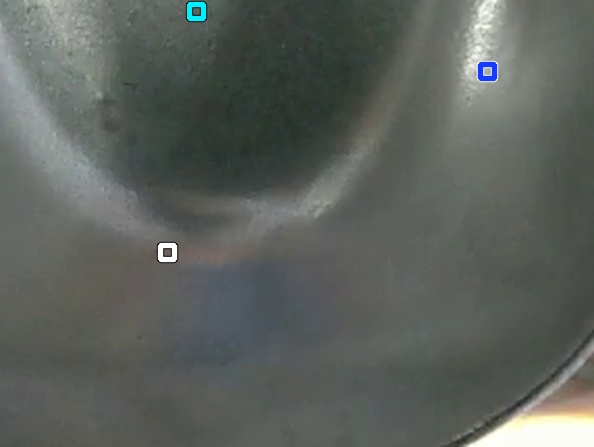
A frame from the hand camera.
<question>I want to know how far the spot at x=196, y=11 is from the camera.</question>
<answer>10.3 centimetres</answer>
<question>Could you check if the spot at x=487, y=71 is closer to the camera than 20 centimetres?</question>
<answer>Yes</answer>
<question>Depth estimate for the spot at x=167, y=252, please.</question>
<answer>11.1 centimetres</answer>
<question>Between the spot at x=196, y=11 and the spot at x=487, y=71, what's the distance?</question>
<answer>3.6 centimetres</answer>
